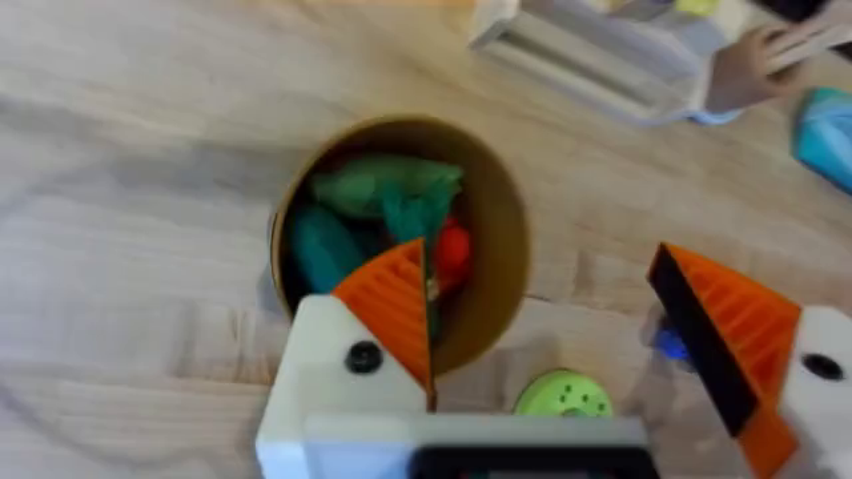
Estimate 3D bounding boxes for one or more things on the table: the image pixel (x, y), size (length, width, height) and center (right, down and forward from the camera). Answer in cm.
brown round container: [490, 205], [13.8, 12.0, 9.4], [-1.9, -0.2, 29.3] cm

